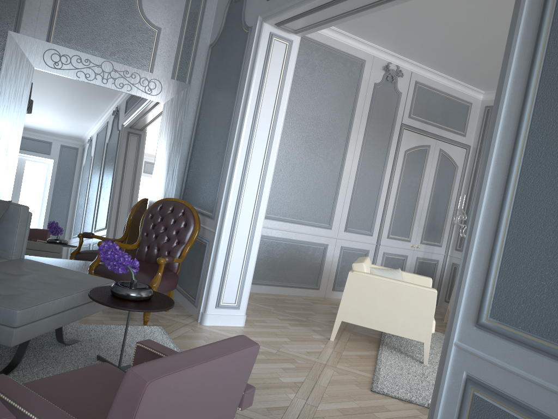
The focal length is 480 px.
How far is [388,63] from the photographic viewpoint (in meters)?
5.29

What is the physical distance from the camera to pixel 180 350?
285cm

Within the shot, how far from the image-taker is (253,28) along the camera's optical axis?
11.5 feet

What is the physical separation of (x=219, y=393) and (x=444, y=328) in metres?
4.16

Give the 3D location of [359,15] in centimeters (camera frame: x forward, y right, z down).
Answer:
(293, 49, -113)

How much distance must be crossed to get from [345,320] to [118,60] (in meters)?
2.74

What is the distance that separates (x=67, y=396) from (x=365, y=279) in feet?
8.61

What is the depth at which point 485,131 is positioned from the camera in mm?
5990

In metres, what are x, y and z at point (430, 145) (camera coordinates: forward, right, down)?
(5.76, 1.80, -0.66)

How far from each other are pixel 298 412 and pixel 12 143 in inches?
108

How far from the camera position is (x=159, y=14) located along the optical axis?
13.2 feet

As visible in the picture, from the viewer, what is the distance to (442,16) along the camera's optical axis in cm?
404

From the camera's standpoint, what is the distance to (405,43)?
191 inches

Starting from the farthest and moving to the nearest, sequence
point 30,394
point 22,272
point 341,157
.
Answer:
point 341,157 → point 22,272 → point 30,394

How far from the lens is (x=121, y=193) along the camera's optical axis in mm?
3899

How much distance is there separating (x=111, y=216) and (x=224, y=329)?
130 centimetres

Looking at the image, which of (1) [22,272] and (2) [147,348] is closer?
(2) [147,348]

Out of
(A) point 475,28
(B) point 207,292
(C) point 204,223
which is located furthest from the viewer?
(A) point 475,28

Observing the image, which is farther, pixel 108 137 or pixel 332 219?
pixel 332 219

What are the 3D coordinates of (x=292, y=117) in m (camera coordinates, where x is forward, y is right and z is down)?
(4.79, 0.14, -0.83)

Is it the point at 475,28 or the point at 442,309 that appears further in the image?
the point at 442,309

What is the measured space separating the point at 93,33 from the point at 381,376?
3302 millimetres

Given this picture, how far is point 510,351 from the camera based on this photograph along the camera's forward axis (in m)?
1.48
